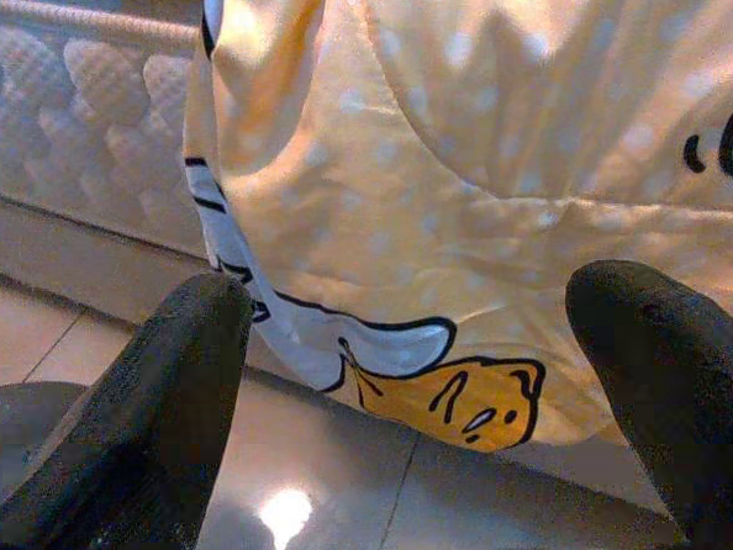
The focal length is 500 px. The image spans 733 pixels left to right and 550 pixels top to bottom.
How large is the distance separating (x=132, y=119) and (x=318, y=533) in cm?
48.9

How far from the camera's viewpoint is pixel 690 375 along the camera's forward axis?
0.069m

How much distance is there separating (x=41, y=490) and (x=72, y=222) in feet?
1.923

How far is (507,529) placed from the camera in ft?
1.876

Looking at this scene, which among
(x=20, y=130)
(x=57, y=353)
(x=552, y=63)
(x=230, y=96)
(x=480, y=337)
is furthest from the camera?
(x=57, y=353)

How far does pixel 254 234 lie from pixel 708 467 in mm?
237

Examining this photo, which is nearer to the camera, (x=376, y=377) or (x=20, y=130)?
(x=376, y=377)

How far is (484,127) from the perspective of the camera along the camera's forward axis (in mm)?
217

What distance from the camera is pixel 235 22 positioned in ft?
0.717

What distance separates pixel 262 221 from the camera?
26.5cm

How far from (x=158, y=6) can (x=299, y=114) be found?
154 millimetres

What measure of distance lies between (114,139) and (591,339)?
413mm

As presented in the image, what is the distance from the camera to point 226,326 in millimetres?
87

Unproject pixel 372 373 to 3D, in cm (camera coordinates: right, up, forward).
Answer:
(0.4, -6.4, 32.9)

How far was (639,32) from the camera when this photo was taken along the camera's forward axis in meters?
0.187

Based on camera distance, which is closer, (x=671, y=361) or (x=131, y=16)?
(x=671, y=361)

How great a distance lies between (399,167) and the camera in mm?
230

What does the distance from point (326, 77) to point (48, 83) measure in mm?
295

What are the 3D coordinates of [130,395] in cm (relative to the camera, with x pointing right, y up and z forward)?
(-2.9, -1.5, 6.3)

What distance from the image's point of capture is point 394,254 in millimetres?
260

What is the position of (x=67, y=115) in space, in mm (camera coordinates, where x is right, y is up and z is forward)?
(-244, 130, 407)

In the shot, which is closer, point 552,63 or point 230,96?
point 552,63

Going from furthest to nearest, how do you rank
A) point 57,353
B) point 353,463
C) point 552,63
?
point 57,353
point 353,463
point 552,63
